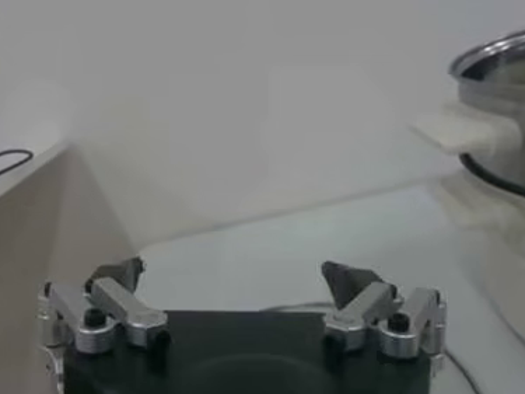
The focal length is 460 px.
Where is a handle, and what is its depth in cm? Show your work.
Pixel: (461, 128)
Endpoints: (412, 128), (518, 128)
Span in pixels = 518 − 412 = 106 px
Real span ≈ 7.5 cm
Distance = focal length × real span ÷ span in pixels = 460 × 7.5 ÷ 106 = 32.5 cm
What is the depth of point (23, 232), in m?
0.811
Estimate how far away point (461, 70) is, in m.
0.388
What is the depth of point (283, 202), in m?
0.722
